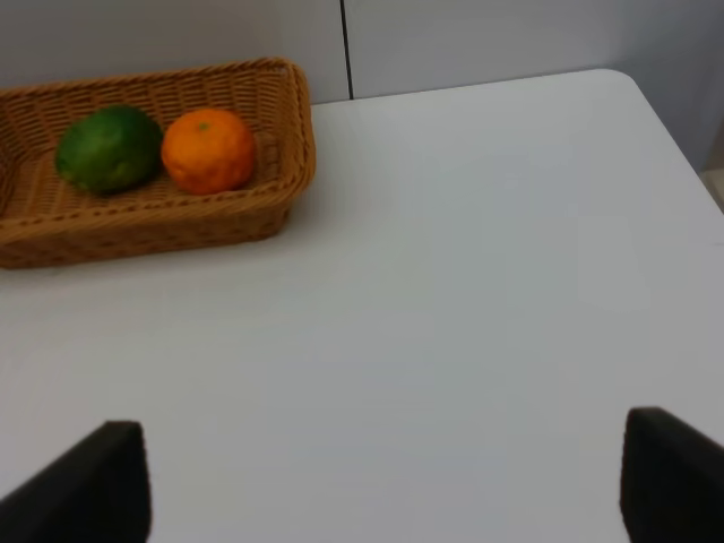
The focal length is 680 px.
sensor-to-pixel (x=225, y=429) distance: 43.4 centimeters
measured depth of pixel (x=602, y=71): 68.9 centimeters
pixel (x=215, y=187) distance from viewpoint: 56.0 centimeters
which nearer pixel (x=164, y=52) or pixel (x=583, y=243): pixel (x=583, y=243)
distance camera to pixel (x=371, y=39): 64.6 centimeters
